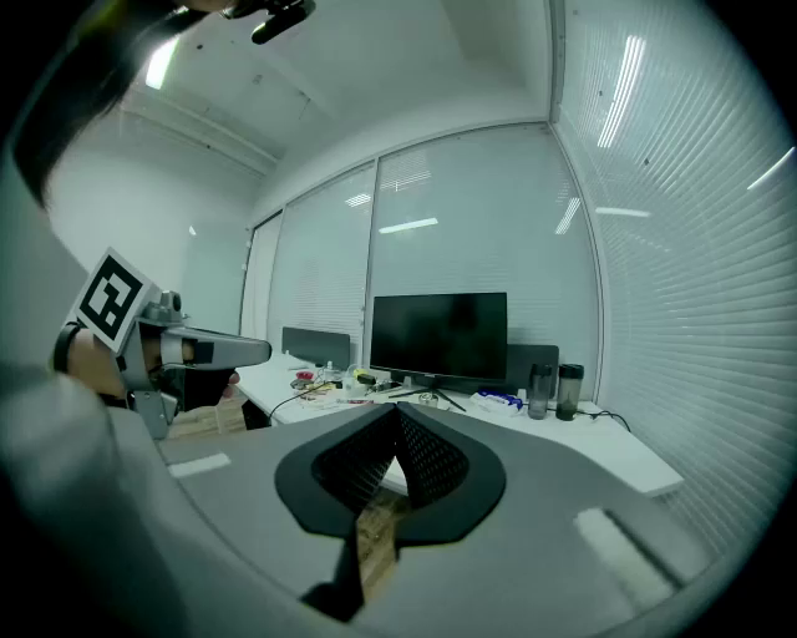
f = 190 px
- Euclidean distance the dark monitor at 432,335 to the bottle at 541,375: 44.2 cm
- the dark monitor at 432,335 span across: 34.6 cm
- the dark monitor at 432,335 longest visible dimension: 59.8 cm
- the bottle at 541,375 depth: 53.6 cm
